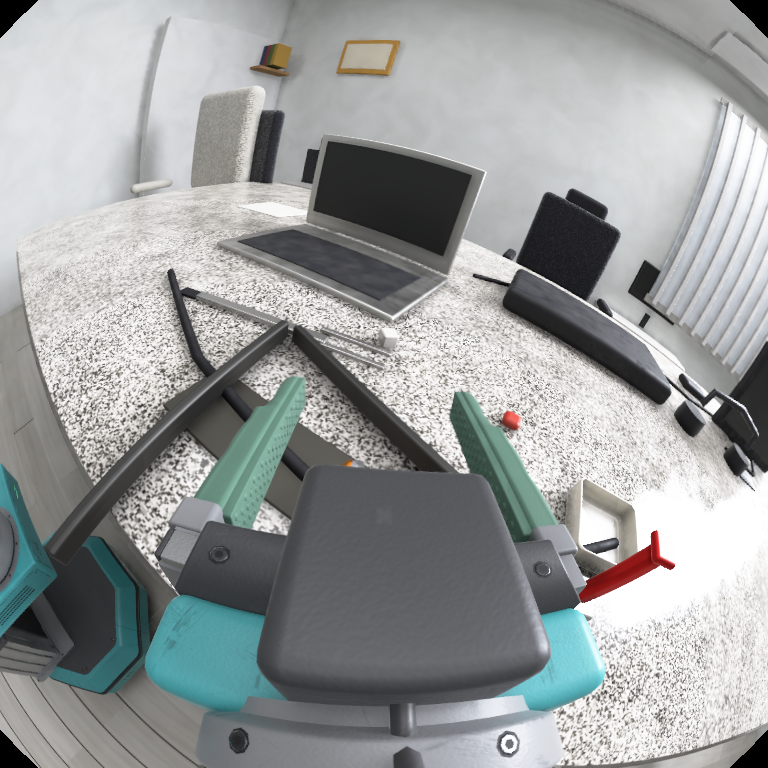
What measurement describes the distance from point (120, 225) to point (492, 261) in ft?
4.12

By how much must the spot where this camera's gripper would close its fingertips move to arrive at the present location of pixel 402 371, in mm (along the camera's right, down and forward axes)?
(25, -23, 216)

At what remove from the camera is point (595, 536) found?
25.1 cm

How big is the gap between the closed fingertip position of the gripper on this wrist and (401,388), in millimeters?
192

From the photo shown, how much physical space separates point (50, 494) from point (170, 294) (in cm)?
106.8

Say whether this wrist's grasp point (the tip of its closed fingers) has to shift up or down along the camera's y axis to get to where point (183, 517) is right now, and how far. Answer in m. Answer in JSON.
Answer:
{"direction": "down", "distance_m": 0.026}

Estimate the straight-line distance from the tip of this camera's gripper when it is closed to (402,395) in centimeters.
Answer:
18.3

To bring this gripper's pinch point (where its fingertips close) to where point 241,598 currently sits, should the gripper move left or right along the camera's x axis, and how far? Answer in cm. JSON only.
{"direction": "left", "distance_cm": 2.3}

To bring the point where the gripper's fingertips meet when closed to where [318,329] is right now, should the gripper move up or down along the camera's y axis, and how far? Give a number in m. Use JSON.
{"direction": "up", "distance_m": 0.081}

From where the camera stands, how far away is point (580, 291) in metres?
1.72

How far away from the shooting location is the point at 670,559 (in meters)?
0.12

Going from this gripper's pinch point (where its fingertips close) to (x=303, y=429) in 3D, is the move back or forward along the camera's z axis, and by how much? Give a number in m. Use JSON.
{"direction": "forward", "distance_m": 0.104}

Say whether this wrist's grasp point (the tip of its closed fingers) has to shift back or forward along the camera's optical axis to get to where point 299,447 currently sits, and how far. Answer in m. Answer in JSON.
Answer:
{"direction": "forward", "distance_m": 0.089}

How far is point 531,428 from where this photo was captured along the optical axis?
14.36 inches

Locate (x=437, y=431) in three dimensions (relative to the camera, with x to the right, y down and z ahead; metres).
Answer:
(0.056, 0.050, 0.321)

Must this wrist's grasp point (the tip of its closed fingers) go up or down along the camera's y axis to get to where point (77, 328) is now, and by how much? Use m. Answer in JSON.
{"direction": "up", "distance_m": 0.085}

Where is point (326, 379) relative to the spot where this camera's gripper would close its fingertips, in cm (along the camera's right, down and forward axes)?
(-6.1, -1.3, 17.0)

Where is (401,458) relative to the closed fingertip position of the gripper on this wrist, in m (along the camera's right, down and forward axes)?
(0.019, 0.061, 0.115)

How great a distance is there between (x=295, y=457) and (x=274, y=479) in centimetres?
2.5

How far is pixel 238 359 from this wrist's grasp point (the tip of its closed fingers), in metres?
0.18
